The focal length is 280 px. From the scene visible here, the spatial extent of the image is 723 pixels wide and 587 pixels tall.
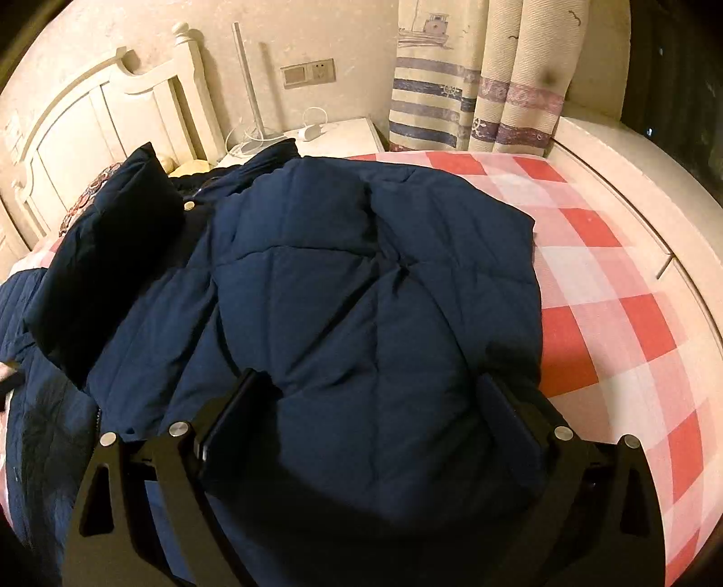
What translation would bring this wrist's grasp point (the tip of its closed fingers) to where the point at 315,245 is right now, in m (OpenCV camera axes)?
(-0.026, -0.064, 0.013)

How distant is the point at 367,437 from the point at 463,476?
0.039m

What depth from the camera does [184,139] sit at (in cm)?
72.5

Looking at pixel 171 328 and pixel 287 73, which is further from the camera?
pixel 287 73

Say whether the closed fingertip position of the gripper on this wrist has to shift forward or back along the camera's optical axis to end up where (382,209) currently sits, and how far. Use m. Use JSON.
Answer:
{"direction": "forward", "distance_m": 0.038}

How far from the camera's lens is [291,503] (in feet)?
0.250

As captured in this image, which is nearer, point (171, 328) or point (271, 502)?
point (271, 502)

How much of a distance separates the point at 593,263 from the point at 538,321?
11.5 centimetres

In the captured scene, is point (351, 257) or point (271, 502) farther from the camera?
point (351, 257)

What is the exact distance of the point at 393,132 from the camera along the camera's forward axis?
61.8cm

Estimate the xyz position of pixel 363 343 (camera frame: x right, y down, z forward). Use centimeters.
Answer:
(0.0, 1.9, 11.5)

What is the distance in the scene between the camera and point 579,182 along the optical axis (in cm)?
23.9

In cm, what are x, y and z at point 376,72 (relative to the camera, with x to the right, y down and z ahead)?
(4.7, -73.2, 68.8)

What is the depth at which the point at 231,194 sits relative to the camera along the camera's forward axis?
210 millimetres

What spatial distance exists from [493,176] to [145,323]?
324 mm

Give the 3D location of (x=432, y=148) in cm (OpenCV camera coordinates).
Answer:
(16.9, -36.1, 59.2)

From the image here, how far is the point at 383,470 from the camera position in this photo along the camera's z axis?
8.5 cm

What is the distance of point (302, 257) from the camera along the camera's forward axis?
13.8 cm

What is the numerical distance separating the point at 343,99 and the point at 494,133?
2.276 feet

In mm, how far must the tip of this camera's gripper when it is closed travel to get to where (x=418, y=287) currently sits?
49

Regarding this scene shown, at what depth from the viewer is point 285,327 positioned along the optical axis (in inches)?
4.71

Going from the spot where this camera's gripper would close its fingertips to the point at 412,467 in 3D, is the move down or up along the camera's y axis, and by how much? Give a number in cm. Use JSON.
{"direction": "down", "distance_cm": 2.3}

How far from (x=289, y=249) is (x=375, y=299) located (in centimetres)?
5.3

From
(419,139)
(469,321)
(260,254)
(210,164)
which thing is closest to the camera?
(469,321)

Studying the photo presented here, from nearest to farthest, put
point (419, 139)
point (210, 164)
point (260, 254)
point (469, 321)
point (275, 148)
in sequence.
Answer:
point (469, 321), point (260, 254), point (275, 148), point (419, 139), point (210, 164)

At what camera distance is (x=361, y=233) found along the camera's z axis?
5.96 inches

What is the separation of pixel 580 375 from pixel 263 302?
17.7cm
